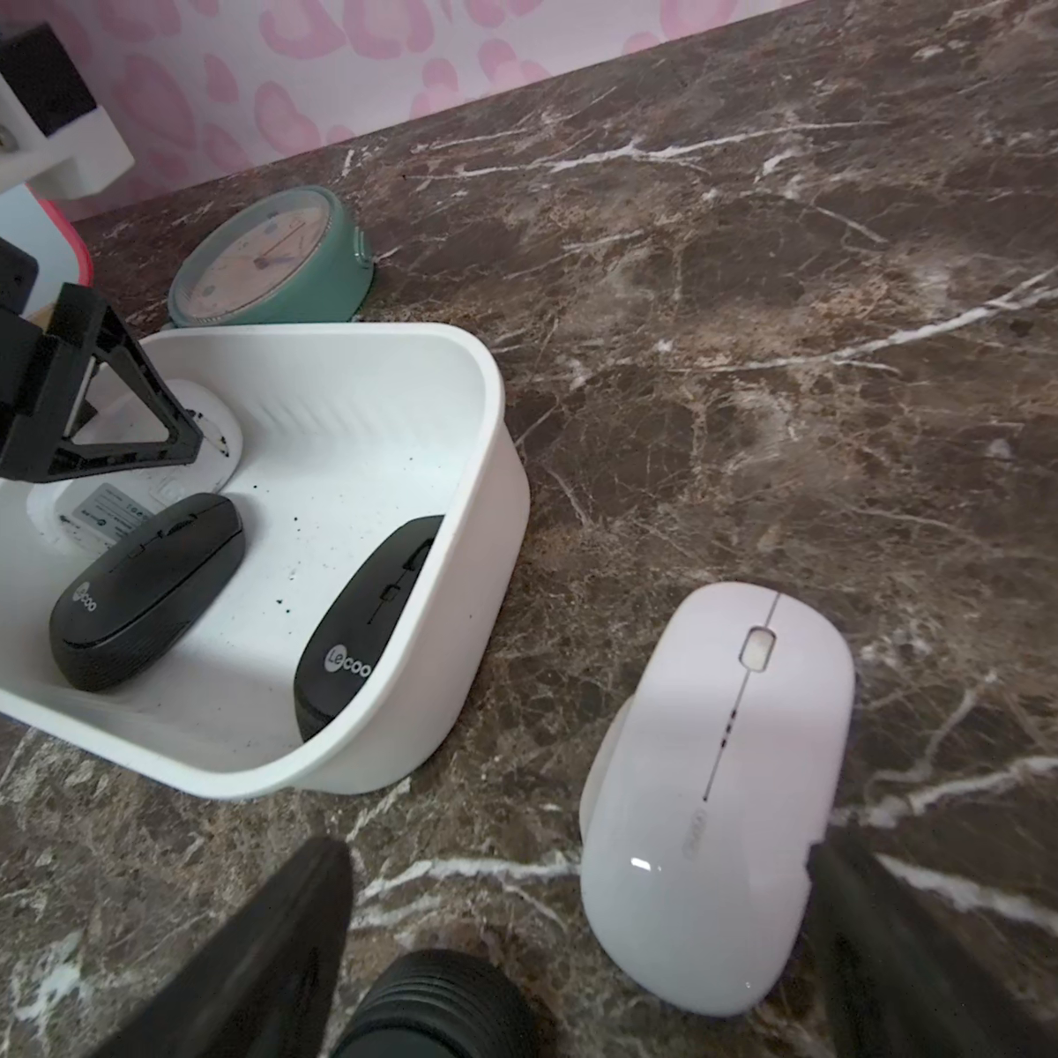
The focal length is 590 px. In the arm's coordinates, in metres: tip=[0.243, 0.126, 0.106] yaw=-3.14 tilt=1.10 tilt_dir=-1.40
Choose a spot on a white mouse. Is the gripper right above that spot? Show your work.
White mouse: pixel (708, 795)
Spot straight below the gripper: (654, 909)
Gap right in the image ~ 0.017 m
Gap up in the image ~ 0.023 m
Image right, in the arm's axes = (cos(yaw), sin(yaw)) = (cos(-3.14), sin(-3.14)) = (-1.000, -0.002)
Image up, in the arm's axes = (-sin(yaw), cos(yaw)) = (0.002, -1.000)
Move = gap right * image right + gap up * image up = 0.017 * (-1.000, -0.002) + 0.023 * (0.002, -1.000) = (-0.017, -0.023) m
Goal = tip + move = (0.243, 0.126) + (-0.017, -0.023) = (0.226, 0.103) m
Length of the move = sqrt((-0.017)**2 + (-0.023)**2) = 0.029 m
Lined up (within 0.02 m)? 0.029 >= 0.02, so no
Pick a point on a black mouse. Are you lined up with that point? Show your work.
Black mouse: pixel (149, 585)
Spot straight below the gripper: (654, 909)
Gap right in the image ~ -0.216 m
Gap up in the image ~ 0.116 m
Image right, in the arm's axes = (cos(yaw), sin(yaw)) = (cos(-3.14), sin(-3.14)) = (-1.000, -0.002)
Image up, in the arm's axes = (-sin(yaw), cos(yaw)) = (0.002, -1.000)
Move = gap right * image right + gap up * image up = -0.216 * (-1.000, -0.002) + 0.116 * (0.002, -1.000) = (0.216, -0.116) m
Goal = tip + move = (0.243, 0.126) + (0.216, -0.116) = (0.459, 0.010) m
Length of the move = sqrt(0.216**2 + (-0.116)**2) = 0.245 m
Lined up (within 0.02 m)? 0.245 >= 0.02, so no
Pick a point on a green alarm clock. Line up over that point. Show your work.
Green alarm clock: pixel (285, 266)
Spot straight below the gripper: (654, 909)
Gap right in the image ~ -0.199 m
Gap up in the image ~ 0.313 m
Image right, in the arm's axes = (cos(yaw), sin(yaw)) = (cos(-3.14), sin(-3.14)) = (-1.000, -0.002)
Image up, in the arm's axes = (-sin(yaw), cos(yaw)) = (0.002, -1.000)
Move = gap right * image right + gap up * image up = -0.199 * (-1.000, -0.002) + 0.313 * (0.002, -1.000) = (0.200, -0.313) m
Goal = tip + move = (0.243, 0.126) + (0.200, -0.313) = (0.443, -0.187) m
Length of the move = sqrt(0.200**2 + (-0.313)**2) = 0.371 m
Already lined up (within 0.02 m)? 0.371 >= 0.02, so no
